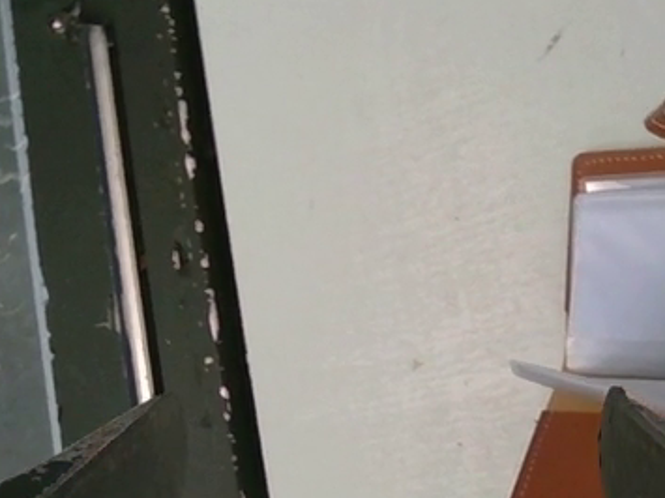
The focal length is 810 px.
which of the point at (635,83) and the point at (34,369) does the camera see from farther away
The point at (34,369) lies farther out.
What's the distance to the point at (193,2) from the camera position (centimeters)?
Depth: 42.3 cm.
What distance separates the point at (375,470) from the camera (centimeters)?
I'd say 33.1 cm.
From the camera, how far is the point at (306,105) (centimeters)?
The point at (306,105) sits about 36.8 cm away.
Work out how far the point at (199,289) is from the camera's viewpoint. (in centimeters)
39.4 cm from the camera.
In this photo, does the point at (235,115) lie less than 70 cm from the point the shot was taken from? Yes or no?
Yes.
